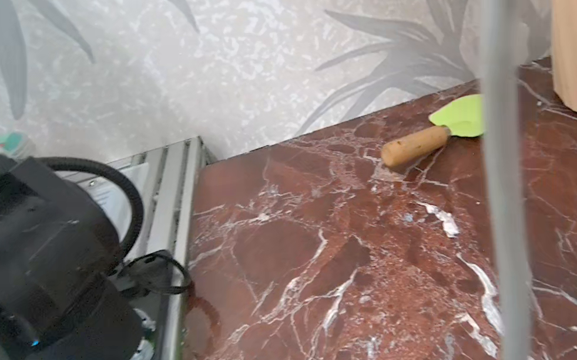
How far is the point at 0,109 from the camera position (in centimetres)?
56.4

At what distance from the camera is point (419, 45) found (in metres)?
0.557

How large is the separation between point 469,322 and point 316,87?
39.6cm

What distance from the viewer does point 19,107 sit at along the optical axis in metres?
0.564

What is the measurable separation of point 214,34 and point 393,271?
0.370m

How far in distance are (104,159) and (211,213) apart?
9.17 inches

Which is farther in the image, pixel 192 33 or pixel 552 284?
pixel 192 33

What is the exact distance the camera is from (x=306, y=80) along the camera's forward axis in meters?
0.571

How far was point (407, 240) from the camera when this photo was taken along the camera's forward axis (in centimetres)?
33.2

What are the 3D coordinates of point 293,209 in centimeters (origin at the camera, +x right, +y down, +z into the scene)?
(0.9, 2.9, 41.3)

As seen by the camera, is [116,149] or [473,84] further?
[116,149]

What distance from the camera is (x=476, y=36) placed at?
556 mm

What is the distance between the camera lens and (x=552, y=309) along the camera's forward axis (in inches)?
9.47

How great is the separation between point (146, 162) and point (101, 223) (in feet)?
1.073

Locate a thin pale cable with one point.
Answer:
[499, 204]

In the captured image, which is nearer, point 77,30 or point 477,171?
point 477,171

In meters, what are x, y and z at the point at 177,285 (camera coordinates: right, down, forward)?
(-0.093, 0.090, 0.381)

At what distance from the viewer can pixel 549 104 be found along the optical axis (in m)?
0.414
